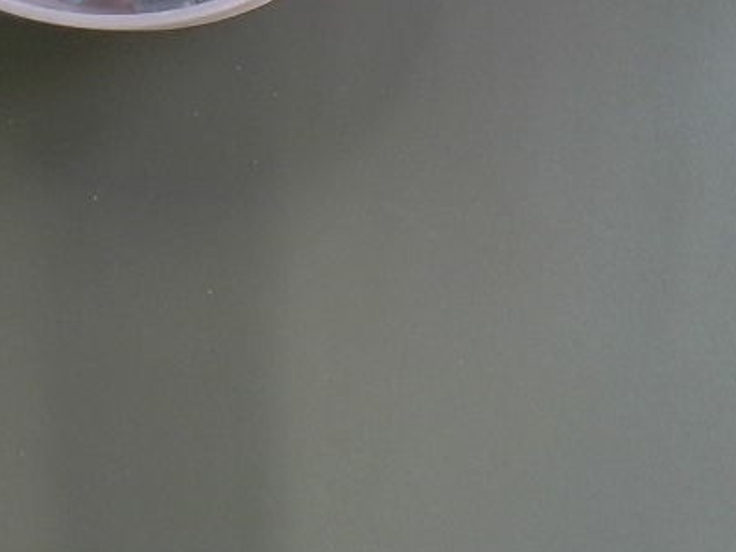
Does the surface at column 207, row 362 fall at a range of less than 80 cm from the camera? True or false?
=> true
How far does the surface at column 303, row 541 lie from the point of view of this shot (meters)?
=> Estimated at 0.349 m.
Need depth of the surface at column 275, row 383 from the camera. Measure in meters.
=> It's 0.344 m away.
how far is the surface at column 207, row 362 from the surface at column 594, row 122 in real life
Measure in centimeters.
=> ~18.0 cm
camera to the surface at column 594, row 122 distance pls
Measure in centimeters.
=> Close to 33.3 cm.
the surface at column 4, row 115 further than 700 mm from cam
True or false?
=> false
